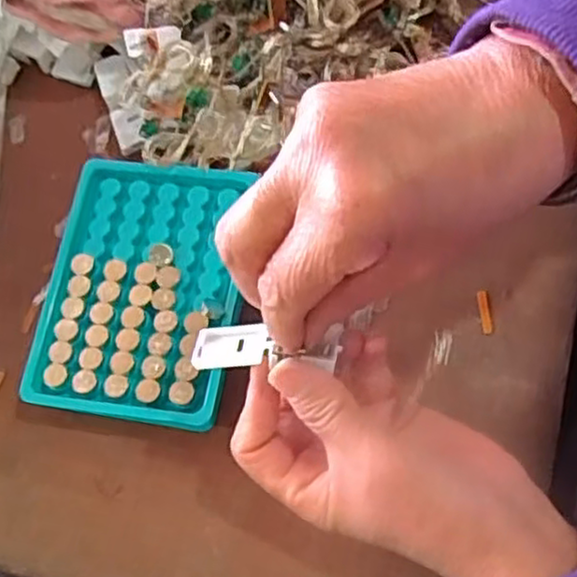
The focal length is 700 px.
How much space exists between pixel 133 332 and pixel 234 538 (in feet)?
0.355

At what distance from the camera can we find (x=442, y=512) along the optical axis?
0.240 meters

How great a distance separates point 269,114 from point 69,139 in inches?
4.93

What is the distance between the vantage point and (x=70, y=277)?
0.357 m

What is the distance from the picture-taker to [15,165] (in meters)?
0.419

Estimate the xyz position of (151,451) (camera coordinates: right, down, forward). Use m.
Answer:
(-0.066, 0.080, 0.331)

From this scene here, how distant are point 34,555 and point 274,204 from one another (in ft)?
0.710

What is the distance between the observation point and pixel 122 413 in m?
0.326

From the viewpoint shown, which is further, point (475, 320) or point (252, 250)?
point (475, 320)

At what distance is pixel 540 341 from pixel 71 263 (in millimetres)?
231

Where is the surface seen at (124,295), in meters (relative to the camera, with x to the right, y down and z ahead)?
(-0.078, 0.006, 0.348)

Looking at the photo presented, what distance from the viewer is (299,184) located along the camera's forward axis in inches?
8.42

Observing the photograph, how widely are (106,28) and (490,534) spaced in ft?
1.042

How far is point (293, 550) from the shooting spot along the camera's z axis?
29.9cm

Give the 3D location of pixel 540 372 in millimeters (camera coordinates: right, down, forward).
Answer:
(118, 40, 316)

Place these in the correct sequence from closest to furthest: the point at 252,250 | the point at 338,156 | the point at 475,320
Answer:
the point at 338,156
the point at 252,250
the point at 475,320

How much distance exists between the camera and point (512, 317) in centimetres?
33.0

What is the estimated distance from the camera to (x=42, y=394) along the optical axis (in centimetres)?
33.6

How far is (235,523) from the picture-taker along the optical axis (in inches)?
12.15

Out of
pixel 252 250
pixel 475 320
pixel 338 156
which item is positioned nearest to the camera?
pixel 338 156

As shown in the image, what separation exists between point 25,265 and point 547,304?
10.66 inches

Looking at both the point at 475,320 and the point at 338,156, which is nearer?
the point at 338,156
